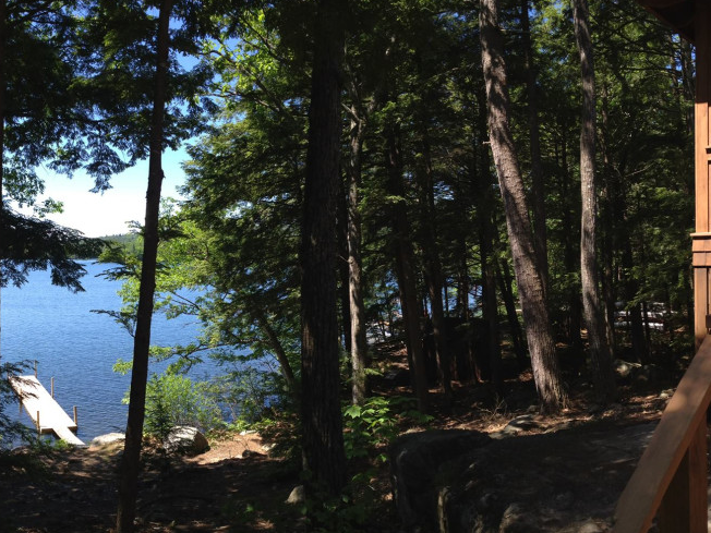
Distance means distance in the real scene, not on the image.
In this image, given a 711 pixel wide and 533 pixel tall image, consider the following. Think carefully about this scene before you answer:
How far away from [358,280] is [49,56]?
22.9 feet

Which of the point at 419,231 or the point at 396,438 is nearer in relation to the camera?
the point at 396,438

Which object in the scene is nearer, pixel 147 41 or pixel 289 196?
pixel 147 41

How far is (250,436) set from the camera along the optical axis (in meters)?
14.3

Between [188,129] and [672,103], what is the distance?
44.1 feet

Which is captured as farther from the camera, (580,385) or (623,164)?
(623,164)

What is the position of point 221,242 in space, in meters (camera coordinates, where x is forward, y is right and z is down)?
(14.77, -3.46, -0.62)

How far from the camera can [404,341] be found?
68.2ft

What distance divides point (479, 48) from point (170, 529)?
11.8 m

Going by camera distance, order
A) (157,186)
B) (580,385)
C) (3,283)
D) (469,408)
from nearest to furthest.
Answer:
(157,186)
(3,283)
(580,385)
(469,408)

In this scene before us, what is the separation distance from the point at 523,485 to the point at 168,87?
7.00 m

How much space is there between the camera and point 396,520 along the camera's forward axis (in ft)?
22.6

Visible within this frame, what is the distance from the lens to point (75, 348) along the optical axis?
37.9m

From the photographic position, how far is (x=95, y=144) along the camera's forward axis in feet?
31.0

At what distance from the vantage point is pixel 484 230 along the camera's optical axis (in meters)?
15.2

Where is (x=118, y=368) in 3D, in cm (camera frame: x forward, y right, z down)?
(1787, -748, 323)

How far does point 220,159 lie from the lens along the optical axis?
13770 millimetres

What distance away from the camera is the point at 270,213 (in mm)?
14673

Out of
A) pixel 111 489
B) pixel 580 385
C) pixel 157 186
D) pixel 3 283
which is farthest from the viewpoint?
pixel 580 385

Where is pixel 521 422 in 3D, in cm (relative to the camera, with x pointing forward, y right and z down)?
(919, 263, 248)

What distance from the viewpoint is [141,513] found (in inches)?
343

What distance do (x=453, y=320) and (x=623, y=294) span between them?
5.49m

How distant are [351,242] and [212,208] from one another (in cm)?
374
